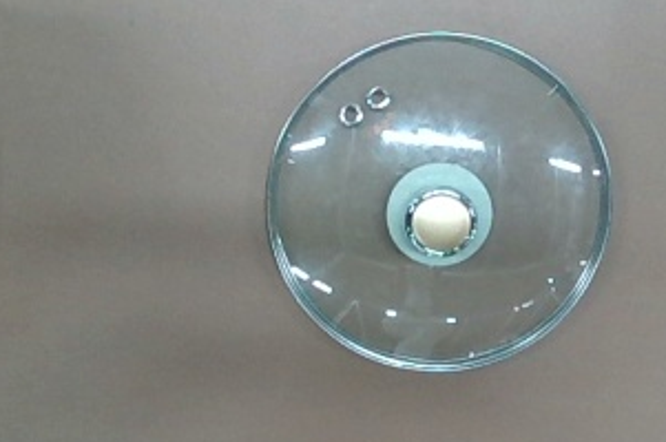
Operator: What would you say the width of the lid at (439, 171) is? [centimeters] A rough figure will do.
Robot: 24 cm
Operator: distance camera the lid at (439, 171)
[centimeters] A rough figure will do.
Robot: 57 cm
